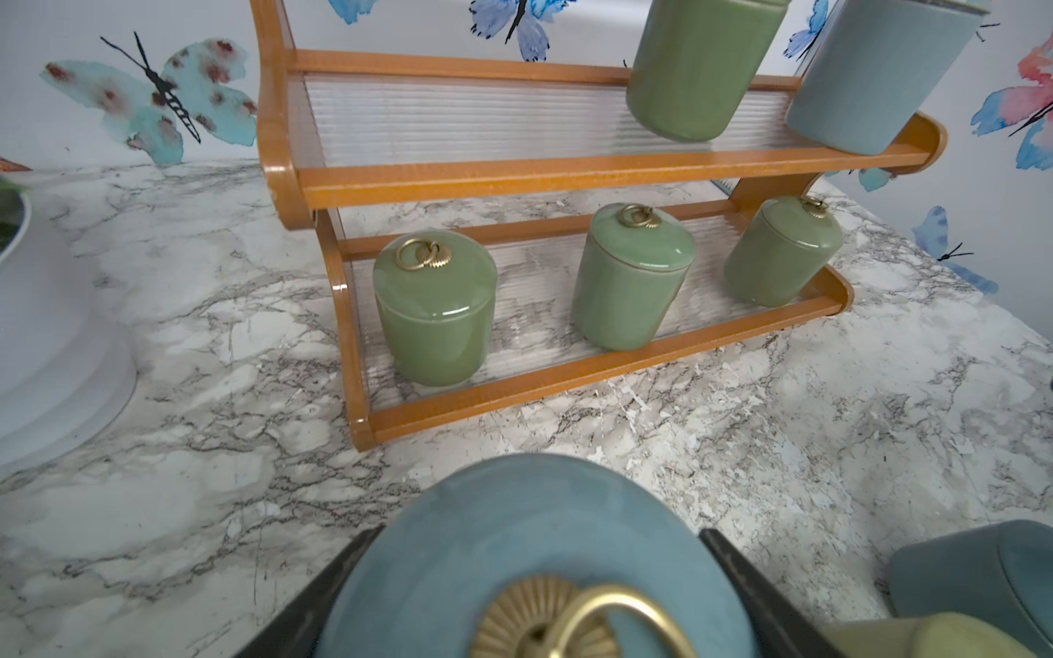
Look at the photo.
- Would a person carrying the yellow-green canister at (433, 270) over to the green canister at (791, 238) have to move it toward the right or the left side of the photo?
(1) right
(2) left
- 1
- Getting the dusty blue tea canister at (535, 540) to the green canister at (791, 238) means moving it which way on screen, right or left?
(1) right
(2) left
- 1
- Is the yellow-green canister at (433, 270) narrow enough to fit between the fingers when they open to 1.2 inches?
(1) Yes
(2) No
- 2
- When the yellow-green canister at (433, 270) is moved over to the green canister at (791, 238), does it end up farther from the camera or closer to it?
(1) closer
(2) farther
- 2
- To get the dusty blue tea canister at (535, 540) over to the yellow-green canister at (433, 270), would it have to move closer to the camera or farther from the camera?
(1) closer
(2) farther
- 2
- is the green canister at (791, 238) down or up from the dusty blue tea canister at (535, 540) in the photo? choose one
(1) up
(2) down
- 1
- In the image, is the yellow-green canister at (433, 270) up or down from the dusty blue tea canister at (535, 540)?
(1) up
(2) down
- 1
